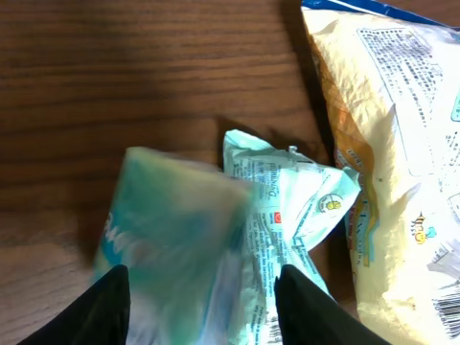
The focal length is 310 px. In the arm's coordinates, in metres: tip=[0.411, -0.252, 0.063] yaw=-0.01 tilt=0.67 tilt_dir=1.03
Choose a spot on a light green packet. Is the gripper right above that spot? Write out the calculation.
Light green packet: at (307, 192)
Spot straight below the gripper: (178, 270)
Error right in the image ≈ 0.069 m
Error up in the image ≈ 0.031 m
Image right, in the arm's axes = (cos(yaw), sin(yaw)) = (cos(-0.01), sin(-0.01)) = (1.000, -0.010)
Image up, in the arm's axes = (-sin(yaw), cos(yaw)) = (0.010, 1.000)
Move = error right × image right + error up × image up = 0.069 × (1.000, -0.010) + 0.031 × (0.010, 1.000) = (0.069, 0.030) m
Target = tip + move = (0.411, -0.252) + (0.069, 0.030) = (0.480, -0.222) m
Length of the move = √(0.069² + 0.030²) = 0.075 m
Lined up (within 0.02 m)? 0.075 ≥ 0.02, so no
